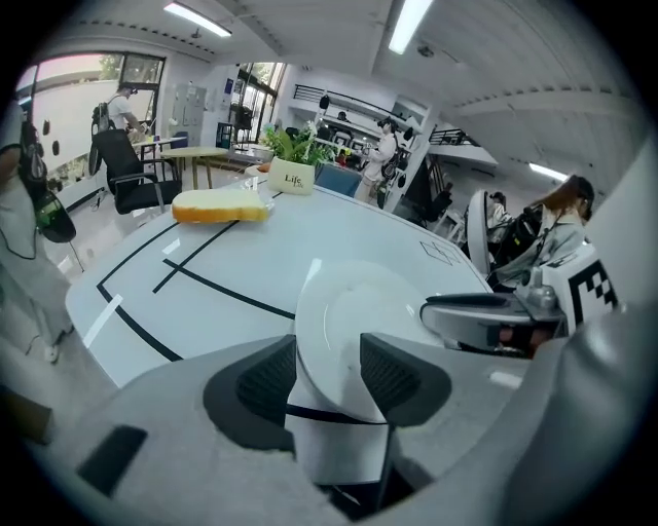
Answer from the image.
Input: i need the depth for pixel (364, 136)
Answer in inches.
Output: about 98.9in
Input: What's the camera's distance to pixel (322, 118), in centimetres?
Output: about 223.4cm
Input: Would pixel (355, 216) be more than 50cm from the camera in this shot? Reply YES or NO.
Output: NO
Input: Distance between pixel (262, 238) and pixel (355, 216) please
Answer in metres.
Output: about 0.252m
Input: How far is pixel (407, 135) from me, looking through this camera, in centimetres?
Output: about 211.6cm
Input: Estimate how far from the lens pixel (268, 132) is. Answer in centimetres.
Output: about 33.4cm
